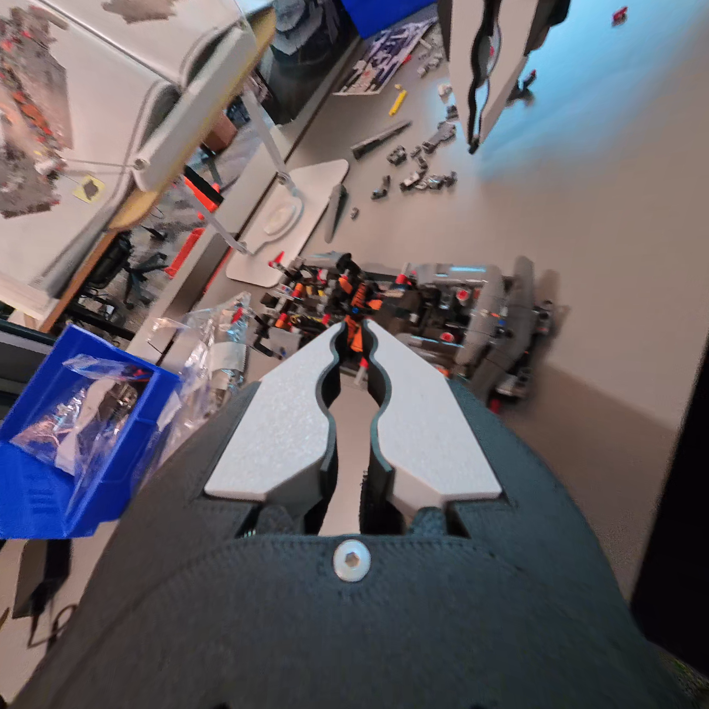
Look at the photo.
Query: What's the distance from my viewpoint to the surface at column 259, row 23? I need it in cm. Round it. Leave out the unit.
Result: 34
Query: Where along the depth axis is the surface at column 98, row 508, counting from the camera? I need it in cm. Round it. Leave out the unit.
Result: 34
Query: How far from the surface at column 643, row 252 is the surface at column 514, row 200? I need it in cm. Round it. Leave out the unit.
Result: 11
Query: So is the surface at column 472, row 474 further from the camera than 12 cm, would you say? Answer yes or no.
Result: No
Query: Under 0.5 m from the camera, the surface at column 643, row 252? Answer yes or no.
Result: Yes
